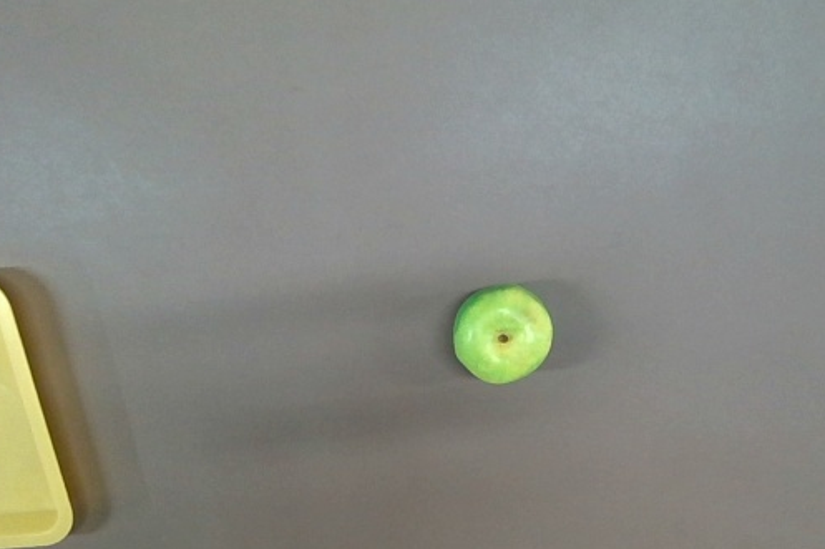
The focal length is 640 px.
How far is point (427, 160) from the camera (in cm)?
52.5
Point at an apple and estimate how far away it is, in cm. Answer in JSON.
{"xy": [503, 327], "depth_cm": 49.9}
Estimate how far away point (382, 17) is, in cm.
49.6
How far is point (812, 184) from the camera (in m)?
0.52
